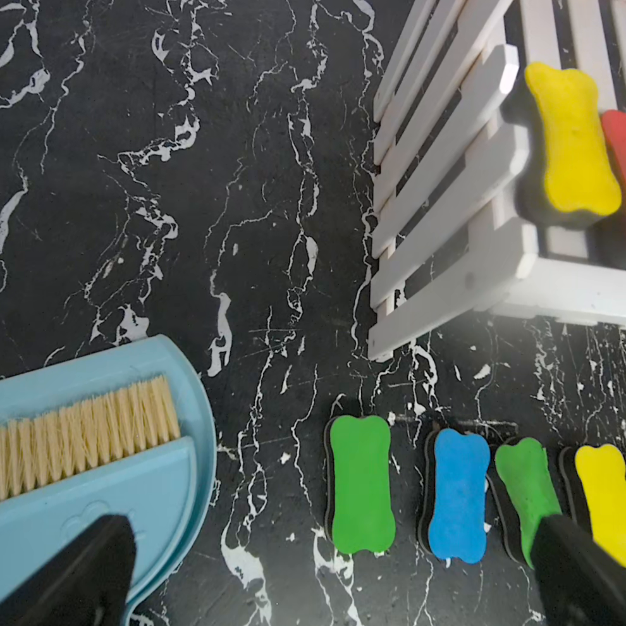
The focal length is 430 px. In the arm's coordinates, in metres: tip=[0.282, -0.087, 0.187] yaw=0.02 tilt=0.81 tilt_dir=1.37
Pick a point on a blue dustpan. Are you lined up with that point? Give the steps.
Blue dustpan: at (59, 491)
Where the gripper would land if lowered vertically: (270, 481)
Offset right in the picture ≈ -0.111 m
Offset up in the picture ≈ -0.002 m
Picture right, in the arm's axes = (cos(yaw), sin(yaw)) = (cos(0.02), sin(0.02)) = (1.000, 0.020)
Picture up, in the arm's axes = (-sin(yaw), cos(yaw)) = (-0.020, 1.000)
Move = offset right × picture right + offset up × picture up = -0.111 × (1.000, 0.020) + (-0.002) × (-0.020, 1.000) = (-0.111, -0.004) m
Target = tip + move = (0.282, -0.087) + (-0.111, -0.004) = (0.171, -0.091) m
Length of the move = √((-0.111)² + (-0.004)²) = 0.111 m
Lined up (within 0.02 m)? 0.111 ≥ 0.02, so no
